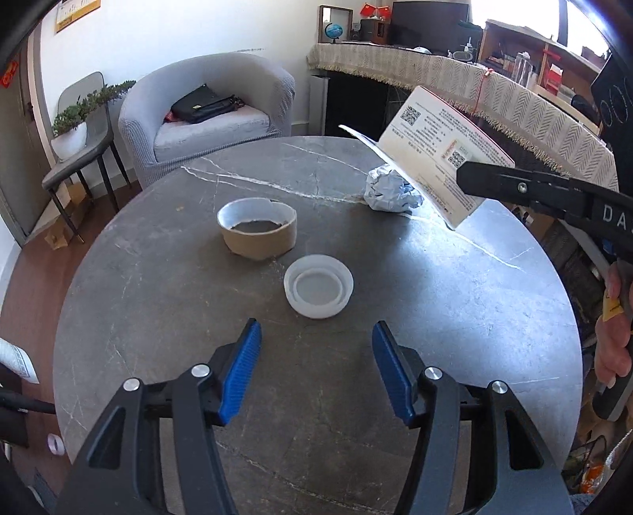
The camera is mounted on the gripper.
The depth at the bench at x=455, y=301 is 14.7 cm.
The lid at x=319, y=286 sits 14.6 cm from the camera.
The estimated depth of point x=404, y=461 from the camera is 8.4 cm.
Between point x=258, y=254 and point x=487, y=147, the one lying at greater depth is point x=258, y=254.
From the camera's viewpoint, the closer of point x=234, y=268 and point x=323, y=82 is point x=234, y=268.
